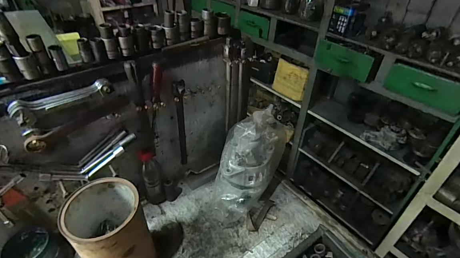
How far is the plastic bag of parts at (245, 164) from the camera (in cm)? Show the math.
Opposite edges: (269, 104), (235, 221)
True size ≈ 31.4 cm
Size in pixels = √((269 - 235)² + (221 - 104)²) = 122 px
Focal length ≈ 260 px
Distance from the camera = focal length × true size / size in pixels = 260 × 31.4 / 122 = 66.9 cm
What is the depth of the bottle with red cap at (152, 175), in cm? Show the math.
Opposite edges: (147, 151), (157, 205)
True size ≈ 14.5 cm
Size in pixels = √((157 - 147)² + (205 - 151)²) = 55 px
Distance from the camera = focal length × true size / size in pixels = 260 × 14.5 / 55 = 68.5 cm
